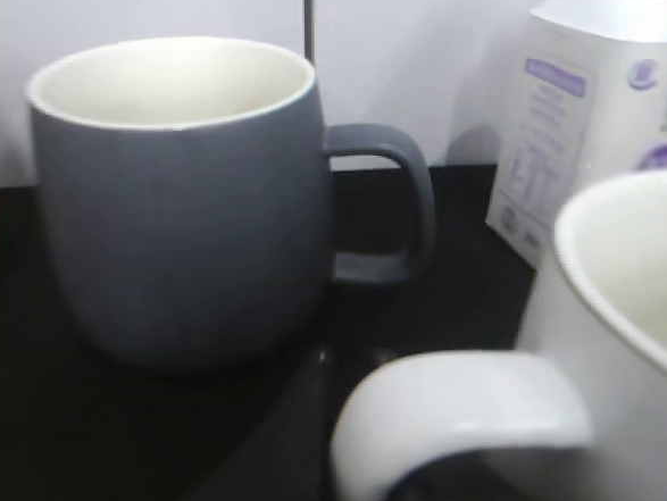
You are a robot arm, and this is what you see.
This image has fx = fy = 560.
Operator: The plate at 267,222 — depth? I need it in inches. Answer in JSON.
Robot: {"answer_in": null}
Operator: what is distance of the spot at pixel 431,32 to the camera
I need it in inches. Answer in JSON.
Robot: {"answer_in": 10.3}
Operator: How far apart, point to point, are the spot at pixel 436,116 and the spot at pixel 488,88? I need it in inches. Answer in JSON.
Robot: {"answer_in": 1.1}
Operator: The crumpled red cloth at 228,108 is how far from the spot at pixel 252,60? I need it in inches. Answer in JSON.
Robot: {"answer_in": null}
Operator: Point to a grey mug, then give the depth in inches. Answer in JSON.
Robot: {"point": [176, 202], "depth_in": 5.5}
